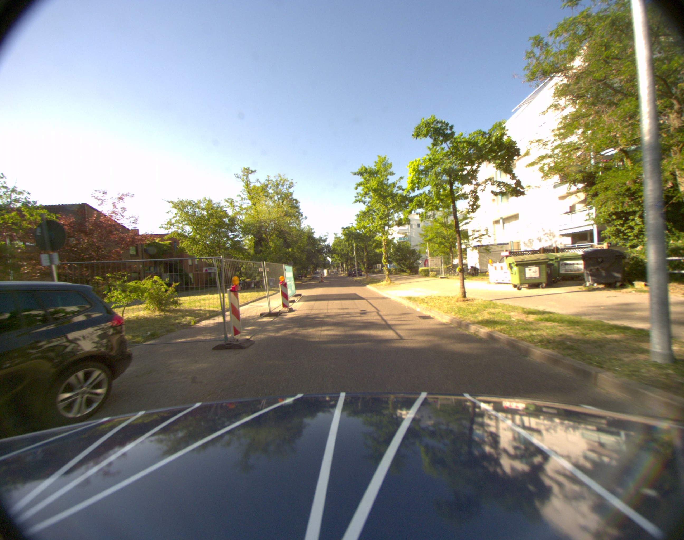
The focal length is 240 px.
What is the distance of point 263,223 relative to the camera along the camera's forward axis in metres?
27.8

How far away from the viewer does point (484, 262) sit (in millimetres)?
23938

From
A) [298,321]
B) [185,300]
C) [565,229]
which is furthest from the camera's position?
[565,229]

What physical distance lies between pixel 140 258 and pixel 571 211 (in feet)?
134

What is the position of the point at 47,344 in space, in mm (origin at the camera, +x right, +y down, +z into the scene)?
(-3132, 763, 2546)

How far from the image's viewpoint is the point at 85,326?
9.77ft

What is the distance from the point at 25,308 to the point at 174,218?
24471 millimetres

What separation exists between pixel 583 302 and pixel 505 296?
2.41 m

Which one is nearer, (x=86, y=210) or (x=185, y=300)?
(x=185, y=300)

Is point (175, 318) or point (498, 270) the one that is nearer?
point (175, 318)

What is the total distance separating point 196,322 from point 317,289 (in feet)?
41.9

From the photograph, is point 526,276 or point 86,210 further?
point 86,210

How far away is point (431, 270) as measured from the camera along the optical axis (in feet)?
85.0

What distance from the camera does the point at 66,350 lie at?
8.69ft

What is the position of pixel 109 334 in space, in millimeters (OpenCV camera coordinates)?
(-3079, 820, 3162)

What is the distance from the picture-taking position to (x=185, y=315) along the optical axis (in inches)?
411

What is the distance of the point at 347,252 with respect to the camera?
2599 inches

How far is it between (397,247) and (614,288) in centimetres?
2933

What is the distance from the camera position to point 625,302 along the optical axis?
6.90 metres

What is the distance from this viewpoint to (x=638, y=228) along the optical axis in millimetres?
10600

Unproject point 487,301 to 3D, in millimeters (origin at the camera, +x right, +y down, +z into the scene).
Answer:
(5500, 1087, 9146)

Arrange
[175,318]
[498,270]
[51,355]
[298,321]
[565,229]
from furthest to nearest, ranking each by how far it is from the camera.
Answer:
[565,229] → [498,270] → [175,318] → [298,321] → [51,355]

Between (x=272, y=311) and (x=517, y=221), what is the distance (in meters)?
28.8
